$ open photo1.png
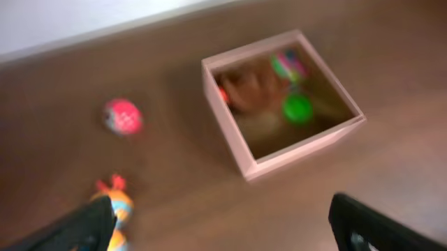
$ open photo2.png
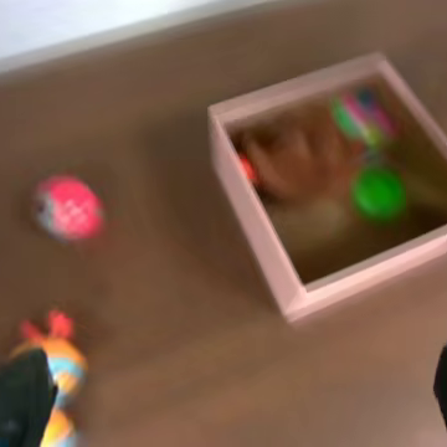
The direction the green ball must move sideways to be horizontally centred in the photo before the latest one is left.
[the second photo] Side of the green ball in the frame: right.
